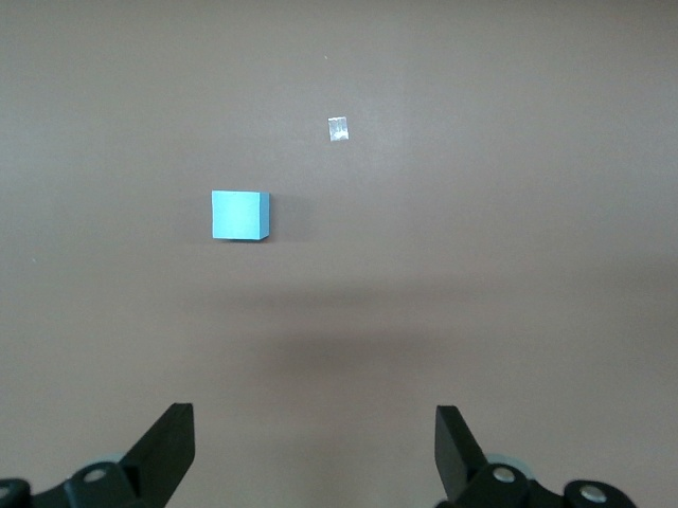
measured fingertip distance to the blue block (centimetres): 40.3
